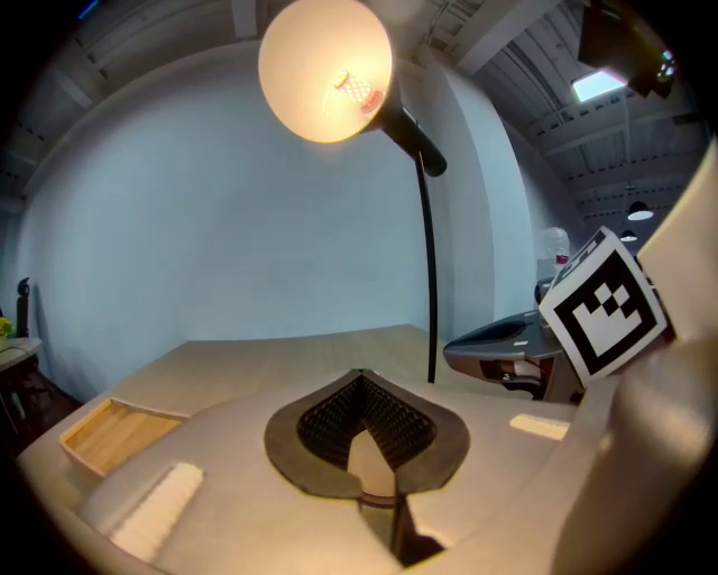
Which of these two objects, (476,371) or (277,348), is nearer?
(476,371)

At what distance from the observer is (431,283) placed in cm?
22.7

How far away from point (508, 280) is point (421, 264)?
1.480 ft

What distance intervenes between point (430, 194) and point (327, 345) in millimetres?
909

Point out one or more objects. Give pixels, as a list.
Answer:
- shade [325, 69]

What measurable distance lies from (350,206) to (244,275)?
53.2cm

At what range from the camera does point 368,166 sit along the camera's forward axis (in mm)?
716

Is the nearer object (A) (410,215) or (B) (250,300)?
(B) (250,300)

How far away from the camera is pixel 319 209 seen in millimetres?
666

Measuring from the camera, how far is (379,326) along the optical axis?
74.8 centimetres

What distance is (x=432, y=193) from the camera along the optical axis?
832 millimetres

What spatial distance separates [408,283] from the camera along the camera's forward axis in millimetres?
781

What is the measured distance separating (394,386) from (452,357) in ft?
0.42

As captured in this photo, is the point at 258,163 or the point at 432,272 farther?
the point at 258,163

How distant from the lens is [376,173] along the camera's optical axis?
0.73 m

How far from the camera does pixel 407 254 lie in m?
0.78

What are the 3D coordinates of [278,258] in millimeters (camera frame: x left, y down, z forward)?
(322, -108, 633)

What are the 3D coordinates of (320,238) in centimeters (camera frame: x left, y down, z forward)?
(16.2, -19.5, 67.2)
